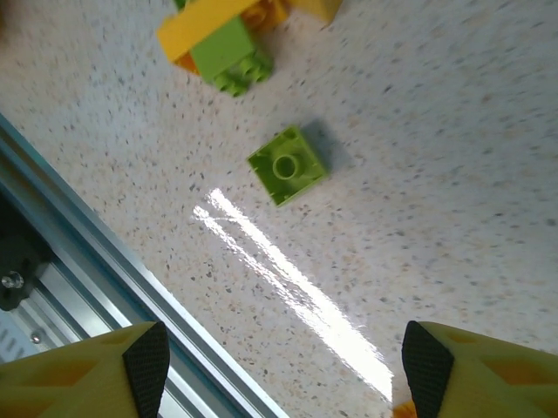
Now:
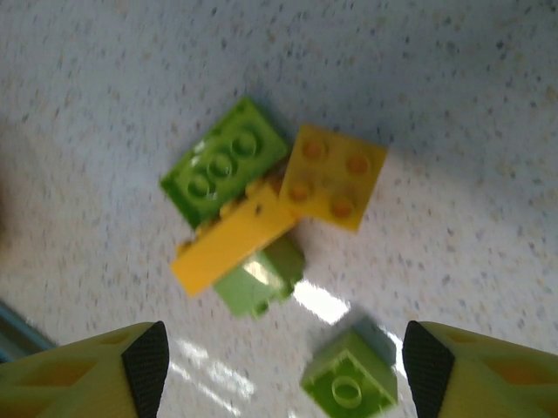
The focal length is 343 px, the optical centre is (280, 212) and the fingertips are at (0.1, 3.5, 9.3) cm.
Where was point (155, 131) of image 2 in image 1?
out of view
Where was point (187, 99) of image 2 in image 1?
out of view
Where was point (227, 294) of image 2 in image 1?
[202, 59]
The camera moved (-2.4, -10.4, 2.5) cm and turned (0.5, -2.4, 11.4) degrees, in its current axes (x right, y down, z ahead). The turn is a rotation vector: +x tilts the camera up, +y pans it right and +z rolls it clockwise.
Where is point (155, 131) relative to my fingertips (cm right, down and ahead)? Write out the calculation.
Same point in image 1: out of view, so can't triangulate
Estimated depth ≈ 18.2 cm
Right of the camera = (x − centre x) × depth ÷ focal length = (155 − 280) × 18.2 ÷ 343 = -6.6 cm
Down from the camera = (y − centre y) × depth ÷ focal length = (131 − 212) × 18.2 ÷ 343 = -4.3 cm
From the fingertips = (right, down, depth) − fingertips = (-6.6, -4.3, 18.2) − (0.1, 3.5, 9.3) = (-6.7, -7.8, 8.9) cm
Would the fingertips close on that exact spot? no
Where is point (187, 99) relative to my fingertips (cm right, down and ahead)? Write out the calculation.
Same point in image 1: out of view, so can't triangulate
Estimated depth ≈ 17.2 cm
Right of the camera = (x − centre x) × depth ÷ focal length = (187 − 280) × 17.2 ÷ 343 = -4.7 cm
Down from the camera = (y − centre y) × depth ÷ focal length = (99 − 212) × 17.2 ÷ 343 = -5.7 cm
From the fingertips = (right, down, depth) − fingertips = (-4.7, -5.7, 17.2) − (0.1, 3.5, 9.3) = (-4.8, -9.2, 7.9) cm
Would the fingertips close on that exact spot? no
